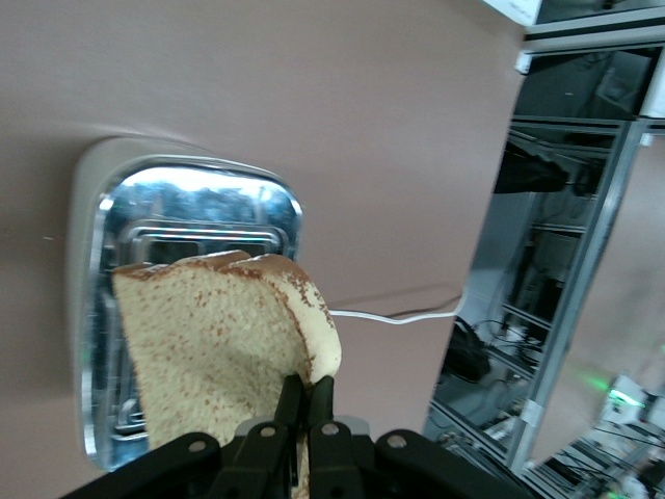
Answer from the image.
What's the distance from my viewpoint to pixel column 263, row 184? Answer: The camera is 29.6 centimeters from pixel column 263, row 184.
the camera and the toaster at column 192, row 224 less than 61 centimeters apart? Answer: Yep.
In three-dimensional space, how far apart are the slice at column 224, row 349 and the toaster at column 192, row 224? Answer: About 12.5 centimeters.
I want to know how far the slice at column 224, row 349 is from the camera. Answer: 17.2 centimeters, roughly.
